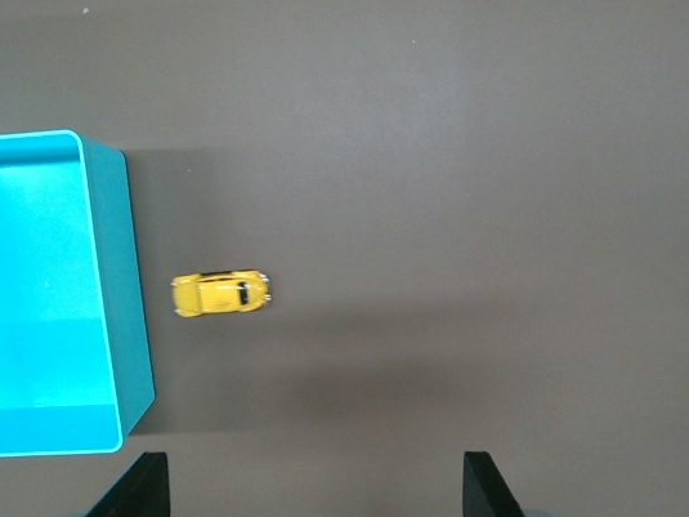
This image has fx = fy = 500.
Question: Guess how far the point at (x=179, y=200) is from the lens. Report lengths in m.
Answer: 0.566

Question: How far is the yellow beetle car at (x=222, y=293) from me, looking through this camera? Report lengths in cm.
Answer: 54.5

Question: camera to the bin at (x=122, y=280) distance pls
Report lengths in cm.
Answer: 53.4

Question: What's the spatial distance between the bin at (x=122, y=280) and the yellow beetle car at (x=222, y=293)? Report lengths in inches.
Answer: 4.1

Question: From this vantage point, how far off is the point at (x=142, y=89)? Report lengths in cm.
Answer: 55.0

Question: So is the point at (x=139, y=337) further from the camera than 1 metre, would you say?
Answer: No.

